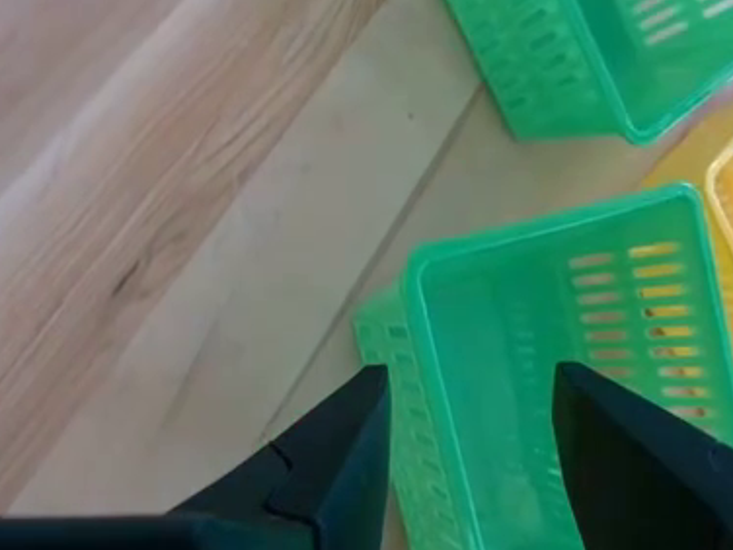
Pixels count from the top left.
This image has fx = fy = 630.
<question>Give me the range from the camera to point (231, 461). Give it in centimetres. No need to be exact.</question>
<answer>around 18 centimetres</answer>
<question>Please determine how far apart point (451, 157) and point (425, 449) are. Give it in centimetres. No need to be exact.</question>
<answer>around 10 centimetres</answer>
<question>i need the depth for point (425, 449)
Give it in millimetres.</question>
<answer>around 159 millimetres</answer>
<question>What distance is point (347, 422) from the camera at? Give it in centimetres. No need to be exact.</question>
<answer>around 8 centimetres</answer>
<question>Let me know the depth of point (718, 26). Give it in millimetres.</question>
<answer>around 232 millimetres</answer>
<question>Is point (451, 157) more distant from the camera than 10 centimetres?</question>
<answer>yes</answer>
